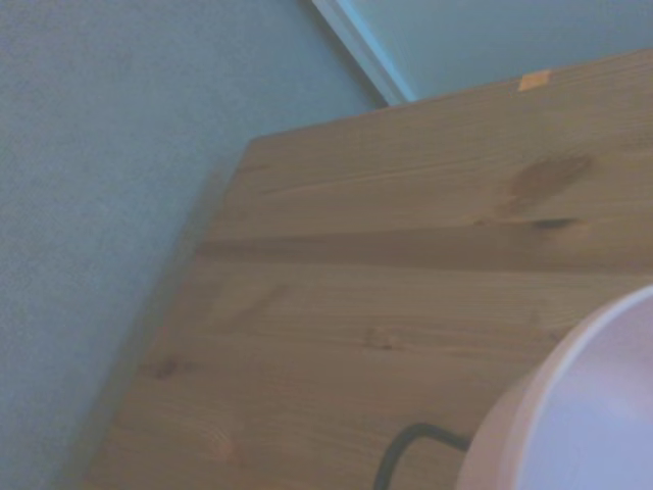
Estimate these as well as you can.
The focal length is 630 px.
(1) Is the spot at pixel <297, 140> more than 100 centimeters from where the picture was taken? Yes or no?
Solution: No
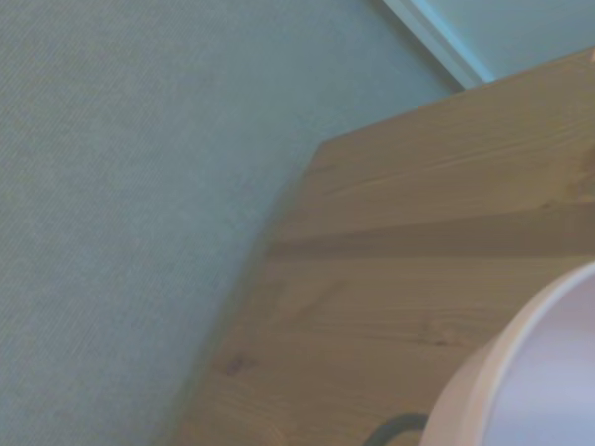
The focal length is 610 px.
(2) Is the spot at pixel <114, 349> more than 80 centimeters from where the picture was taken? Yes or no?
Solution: No
